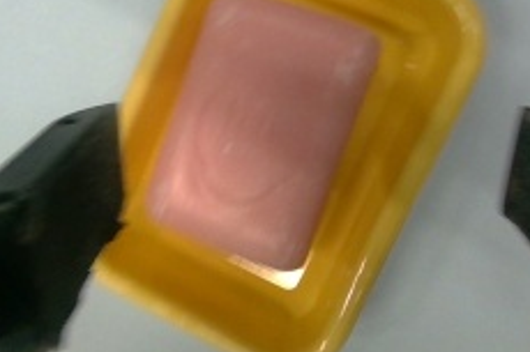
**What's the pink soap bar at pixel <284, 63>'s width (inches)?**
2.0 inches.

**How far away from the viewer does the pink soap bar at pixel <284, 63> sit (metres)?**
0.143 metres.

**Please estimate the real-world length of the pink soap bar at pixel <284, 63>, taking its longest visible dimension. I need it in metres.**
0.074 metres.

